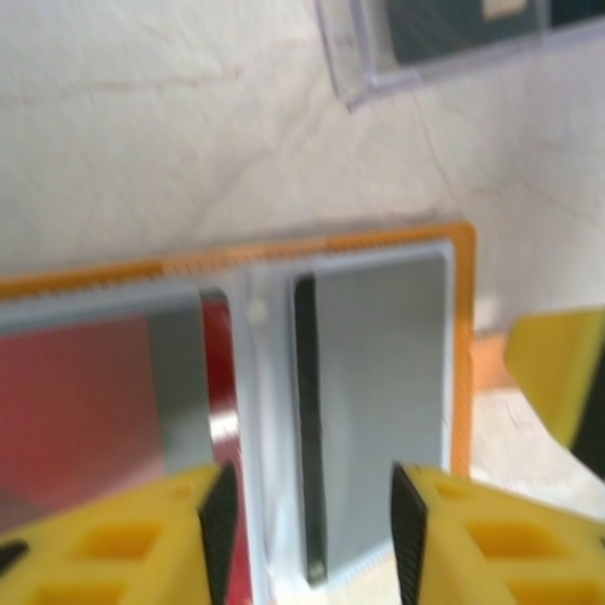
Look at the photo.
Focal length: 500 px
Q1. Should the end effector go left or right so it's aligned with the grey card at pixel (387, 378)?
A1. right

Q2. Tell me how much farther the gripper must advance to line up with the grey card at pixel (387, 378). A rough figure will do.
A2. 5 cm

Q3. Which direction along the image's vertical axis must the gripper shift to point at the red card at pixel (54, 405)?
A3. up

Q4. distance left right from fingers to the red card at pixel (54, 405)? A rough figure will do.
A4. left 5 cm

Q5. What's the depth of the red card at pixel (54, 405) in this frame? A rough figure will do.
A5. 9 cm

